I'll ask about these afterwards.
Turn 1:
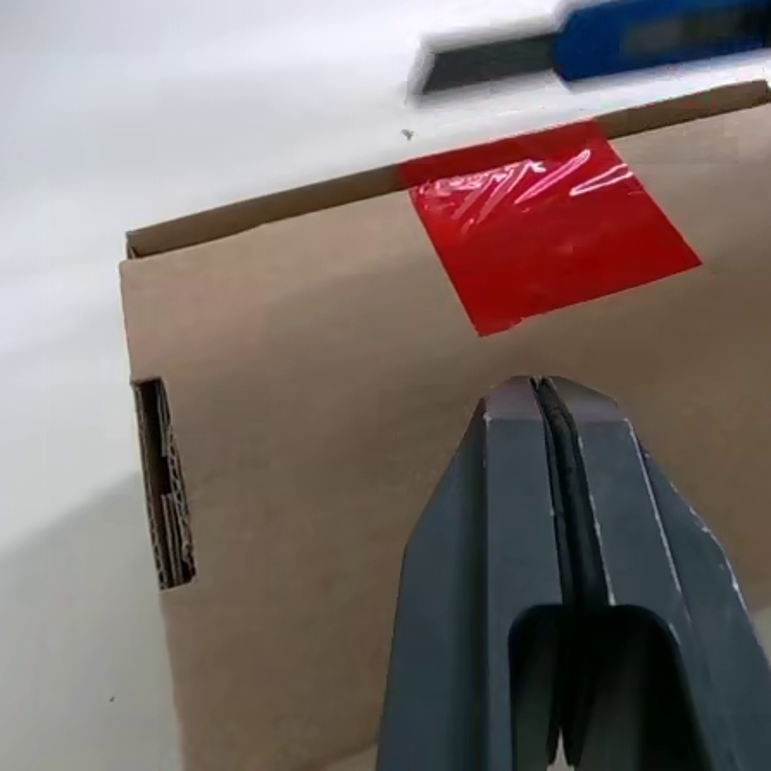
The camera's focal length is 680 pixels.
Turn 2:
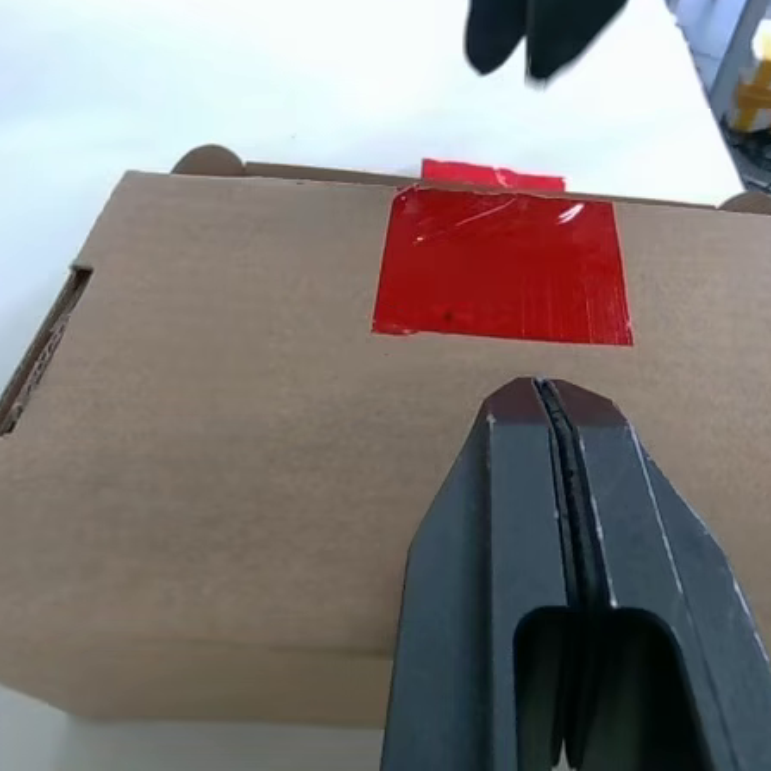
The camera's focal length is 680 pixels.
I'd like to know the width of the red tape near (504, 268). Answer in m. 0.045
